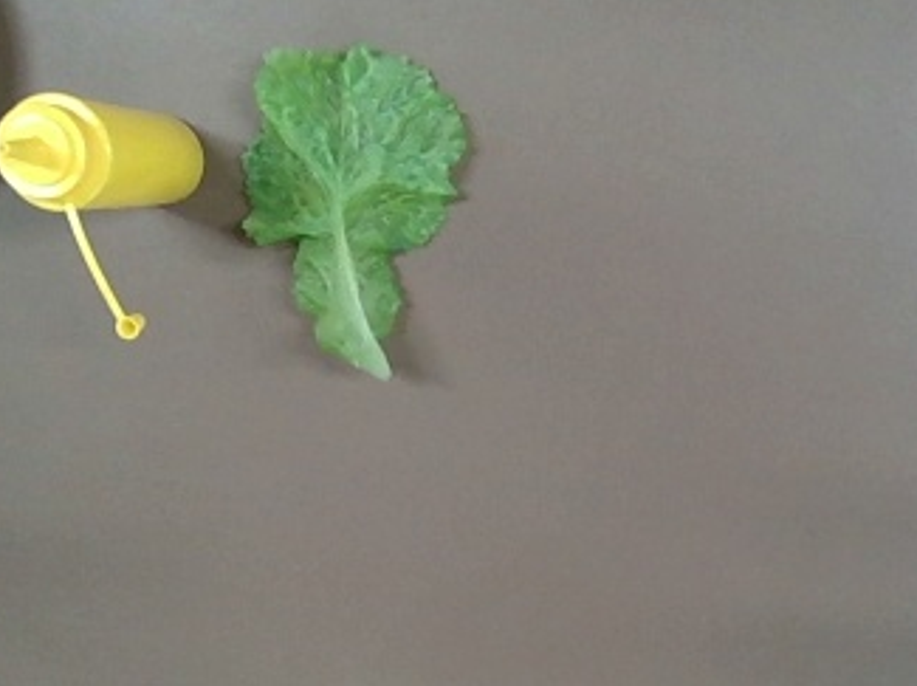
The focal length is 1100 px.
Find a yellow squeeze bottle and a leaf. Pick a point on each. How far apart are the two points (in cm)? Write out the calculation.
Yellow squeeze bottle: at (71, 156), depth ≈ 44.0 cm
Leaf: at (354, 156), depth ≈ 56.5 cm
Gap in the image plane ≈ 10.2 cm
Depth gap = 56.5 - 44.0 = 12.5 cm
Distance = √(gap in the image plane² + depth gap²) = √(10.2² + 12.5²) = 16.1 cm
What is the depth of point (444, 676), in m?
0.650
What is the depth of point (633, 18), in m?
0.562
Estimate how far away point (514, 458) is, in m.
0.618
